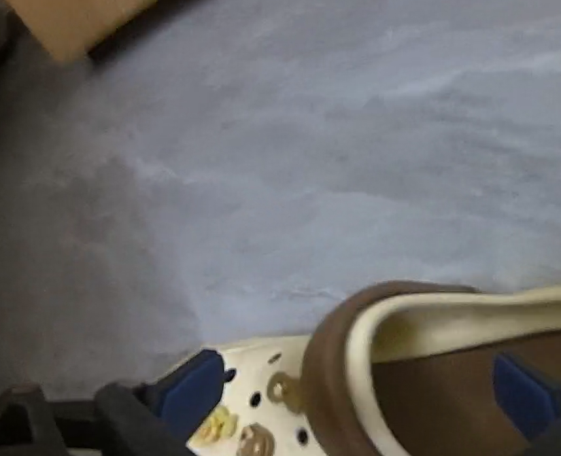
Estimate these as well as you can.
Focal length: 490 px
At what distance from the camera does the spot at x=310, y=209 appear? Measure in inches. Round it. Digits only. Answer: 12
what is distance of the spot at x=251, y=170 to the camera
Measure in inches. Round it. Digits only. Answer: 14
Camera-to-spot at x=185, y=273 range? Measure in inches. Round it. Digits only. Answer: 13
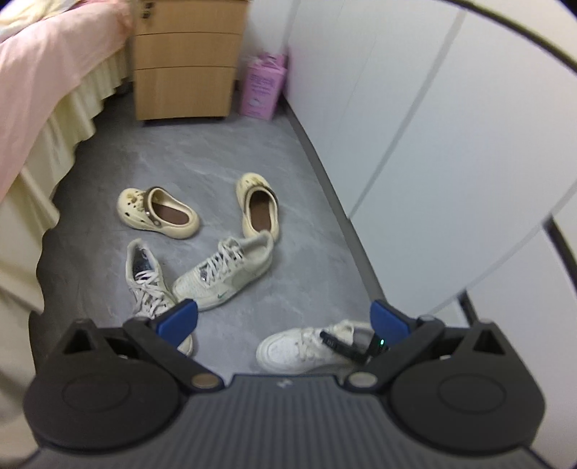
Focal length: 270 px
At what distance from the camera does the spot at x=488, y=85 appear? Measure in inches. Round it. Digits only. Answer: 12
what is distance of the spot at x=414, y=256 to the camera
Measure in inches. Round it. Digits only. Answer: 22
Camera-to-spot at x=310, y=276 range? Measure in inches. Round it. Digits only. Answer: 28
